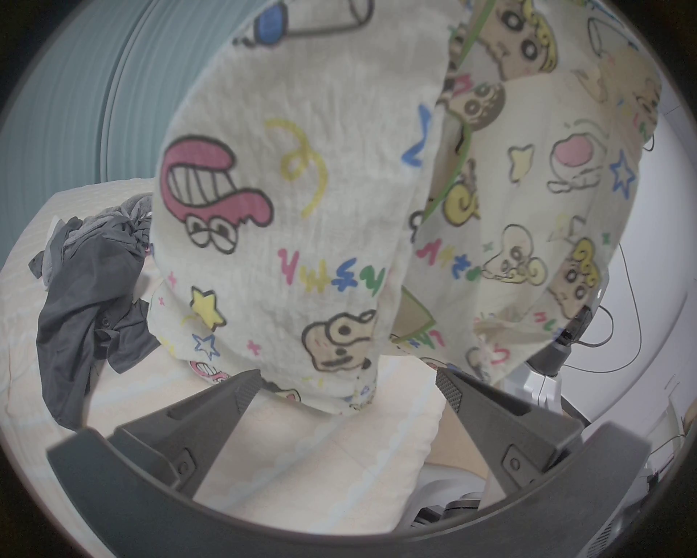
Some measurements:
Question: Give me the difference in range between the surface at (424, 404) and the surface at (309, 424), the first being farther. Tell me briefly.
Answer: The surface at (424, 404) is farther by 7.5 centimeters.

Question: Give me the difference in range between the surface at (392, 396) and the surface at (316, 439), the first being farther. Tell me briefly.
Answer: The surface at (392, 396) is farther by 8.2 centimeters.

Question: Give me the difference in range between the surface at (414, 413) and the surface at (300, 419), the first being farther. Tell me briefly.
Answer: The surface at (414, 413) is farther by 5.4 centimeters.

Question: How far into the scene is the surface at (288, 423), counting from the camera? Tell me briefly.
Answer: About 18.0 centimeters.

Question: dist the surface at (414, 413) to the surface at (392, 396)? Tell me briefly.
Answer: About 4.6 centimeters apart.

Question: Distance of the surface at (309, 424) relative to the surface at (316, 439)? Tell me briefly.
Answer: approx 2.0 centimeters

Question: Straight-line distance, the surface at (424, 404) to the surface at (288, 423)? Tell me briefly.
Answer: Approximately 21.7 centimeters.

